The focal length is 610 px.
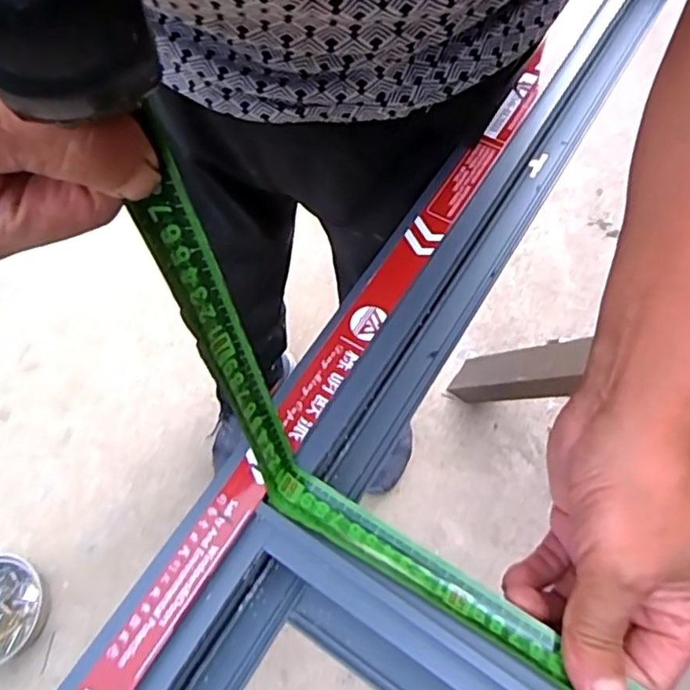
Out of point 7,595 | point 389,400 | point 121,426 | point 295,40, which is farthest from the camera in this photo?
point 121,426

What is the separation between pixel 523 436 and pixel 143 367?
75.6cm

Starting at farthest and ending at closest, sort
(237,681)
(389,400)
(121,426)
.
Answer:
(121,426) > (389,400) > (237,681)

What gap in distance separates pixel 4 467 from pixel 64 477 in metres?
0.121

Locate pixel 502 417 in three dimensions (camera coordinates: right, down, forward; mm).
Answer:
(293, 133, 1146)

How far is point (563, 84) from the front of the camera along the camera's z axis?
1.484 feet

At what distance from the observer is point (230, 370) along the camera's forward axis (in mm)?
275

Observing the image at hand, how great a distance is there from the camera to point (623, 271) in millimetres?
305

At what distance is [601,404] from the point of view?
0.299 metres

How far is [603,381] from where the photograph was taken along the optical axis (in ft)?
0.998

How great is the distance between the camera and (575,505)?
0.290 m

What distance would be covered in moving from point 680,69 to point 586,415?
171 mm

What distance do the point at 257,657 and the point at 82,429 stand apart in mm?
955

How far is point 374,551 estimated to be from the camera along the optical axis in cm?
31.6

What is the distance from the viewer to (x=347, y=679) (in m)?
1.003

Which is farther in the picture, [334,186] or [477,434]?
[477,434]

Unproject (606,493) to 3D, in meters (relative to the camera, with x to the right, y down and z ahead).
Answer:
(0.116, 0.065, 0.276)

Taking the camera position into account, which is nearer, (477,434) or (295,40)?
(295,40)

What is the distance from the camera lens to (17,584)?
1.049 meters

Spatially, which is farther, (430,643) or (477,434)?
(477,434)

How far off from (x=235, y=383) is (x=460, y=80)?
0.746 ft

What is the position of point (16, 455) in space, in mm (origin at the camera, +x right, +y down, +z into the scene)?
(-619, 207, 1158)

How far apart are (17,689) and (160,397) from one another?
1.669 feet
